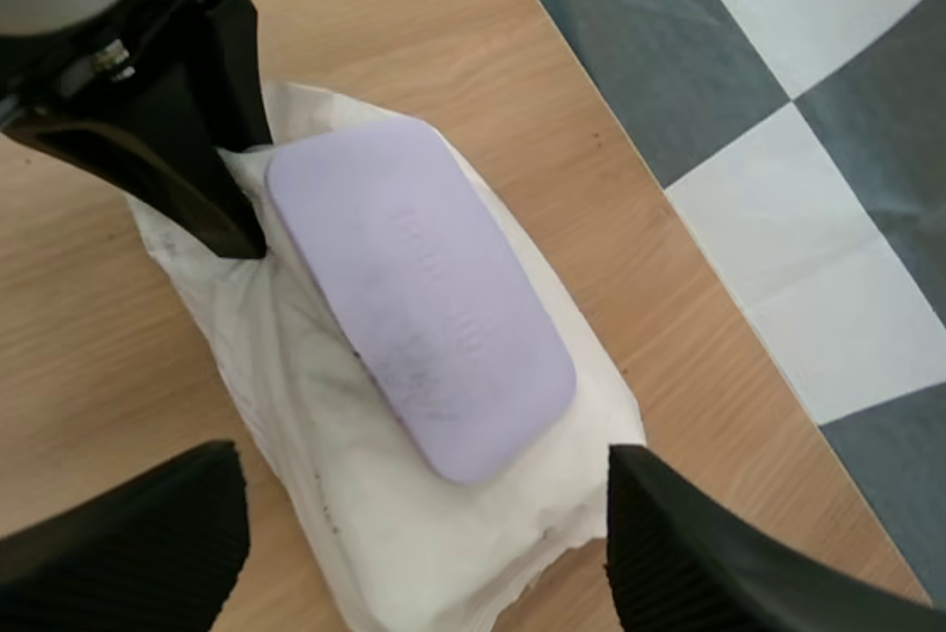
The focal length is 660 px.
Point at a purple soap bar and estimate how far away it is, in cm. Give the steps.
Pixel: (421, 304)
Endpoints: (337, 132), (521, 453)
Apparent span = sqrt((521 - 337)**2 + (453 - 132)**2) = 370 px
Physical span ~ 11.7 cm
Distance from the camera = focal length * physical span / apparent span = 660 * 11.7 / 370 = 20.9 cm
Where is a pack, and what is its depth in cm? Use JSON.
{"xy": [465, 559], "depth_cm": 19.3}
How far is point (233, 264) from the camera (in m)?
0.23
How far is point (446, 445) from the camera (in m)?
0.19
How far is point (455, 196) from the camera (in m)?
0.23
